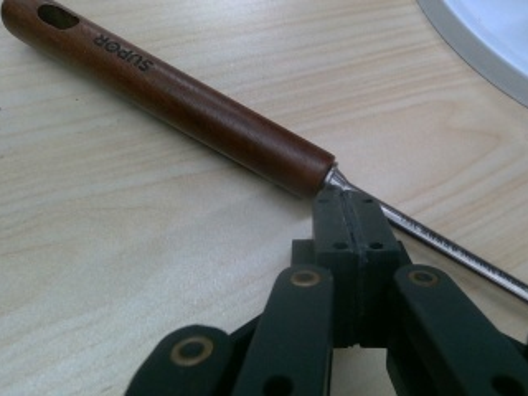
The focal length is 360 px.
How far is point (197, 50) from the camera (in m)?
0.147
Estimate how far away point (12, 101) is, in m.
0.126
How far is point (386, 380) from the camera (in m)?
0.108
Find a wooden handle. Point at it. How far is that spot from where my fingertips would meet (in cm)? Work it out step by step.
Where the fingertips would meet: at (337, 222), depth: about 11.4 cm
Wooden handle: at (169, 94), depth: about 11.9 cm
Ahead = object depth - fingertip depth = 11.9 - 11.4 = 0.5 cm
Right of the fingertips: about -5.6 cm
Down from the fingertips: about -4.2 cm
Distance = sqrt(ahead^2 + right^2 + down^2) = sqrt(0.5^2 + (-5.6)^2 + (-4.2)^2) = 7.0 cm
